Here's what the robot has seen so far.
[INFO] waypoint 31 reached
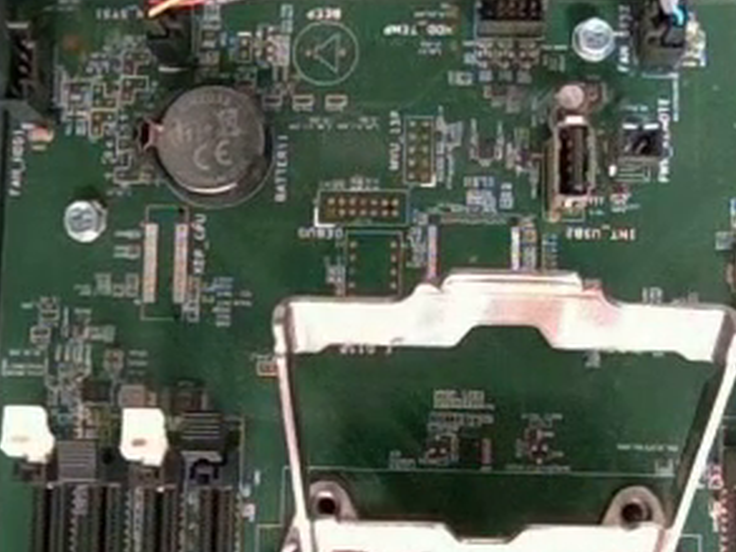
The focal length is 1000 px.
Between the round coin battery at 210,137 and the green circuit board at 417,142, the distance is 1.5 inches.
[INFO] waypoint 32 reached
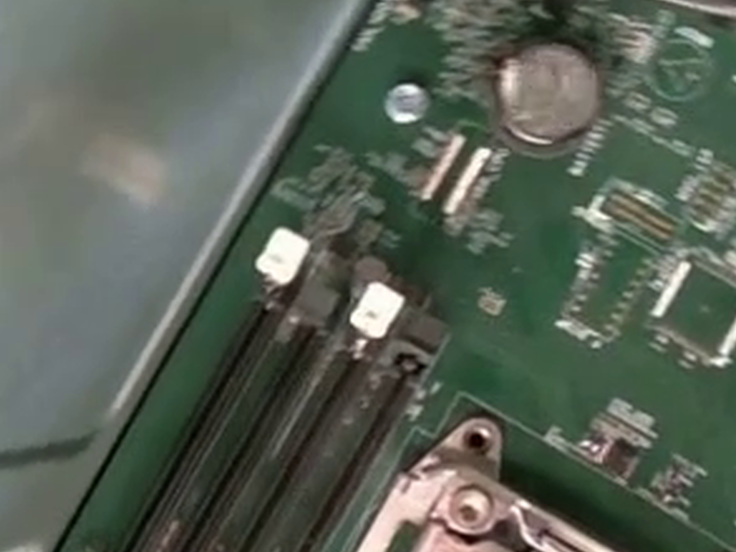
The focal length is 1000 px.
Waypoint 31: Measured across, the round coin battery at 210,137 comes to 0.8 inches.
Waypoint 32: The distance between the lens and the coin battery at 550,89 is 7.7 inches.
